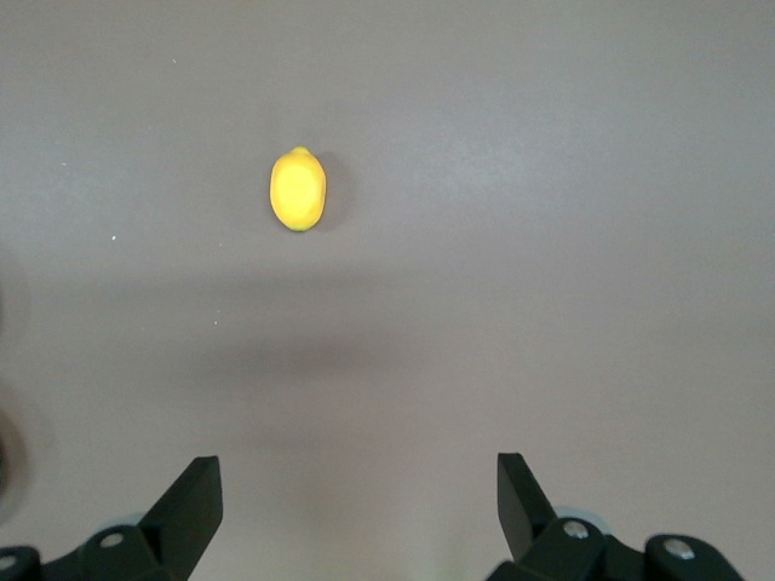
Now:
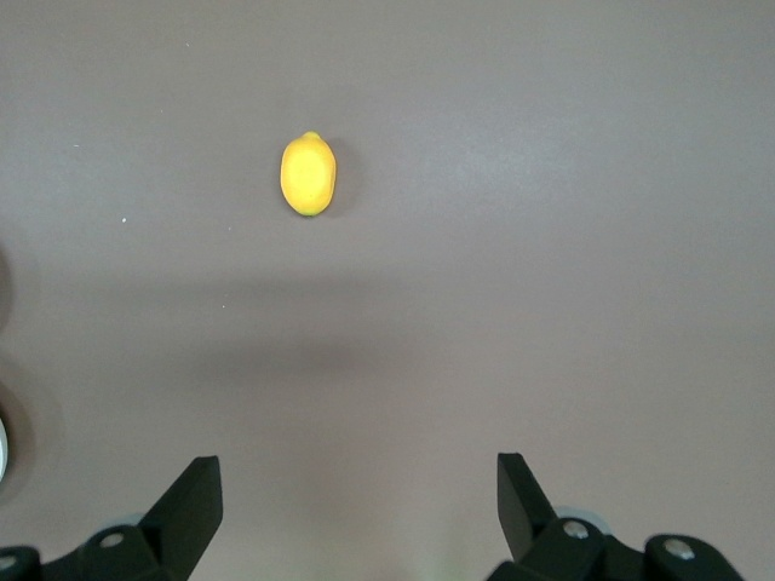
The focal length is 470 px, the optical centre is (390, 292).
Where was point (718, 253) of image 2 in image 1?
[710, 260]
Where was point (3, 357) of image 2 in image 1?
out of view
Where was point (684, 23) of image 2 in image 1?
[671, 32]
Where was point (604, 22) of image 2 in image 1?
[592, 32]
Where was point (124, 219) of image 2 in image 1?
[113, 237]
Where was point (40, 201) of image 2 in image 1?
[28, 220]
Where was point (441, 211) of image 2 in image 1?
[432, 223]
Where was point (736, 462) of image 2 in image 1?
[731, 467]
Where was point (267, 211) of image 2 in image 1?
[257, 226]
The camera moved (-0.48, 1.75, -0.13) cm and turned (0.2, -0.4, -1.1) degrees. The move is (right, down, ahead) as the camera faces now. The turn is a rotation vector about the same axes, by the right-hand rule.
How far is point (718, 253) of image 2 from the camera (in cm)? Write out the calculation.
Same point in image 1: (710, 260)
Lens distortion: small
Corrected for the turn = (710, 260) rotated by (-0.2, 0.4, 1.1) degrees = (715, 268)
Parallax in y = 268 - 253 = 15 px
Pixels from centre = 268 - 292 = -24 px
Depth = (focal length * move down - pixels from centre * move ahead) / parallax = (470 * 1.75 - (-24) * (-0.13)) / 15 = (822.5 - 3.12) / 15 = 819.38 / 15 = 54.6 cm
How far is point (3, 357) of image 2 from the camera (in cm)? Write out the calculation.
Same point in image 1: out of view, so can't triangulate
Estimated depth ~ 60.0 cm
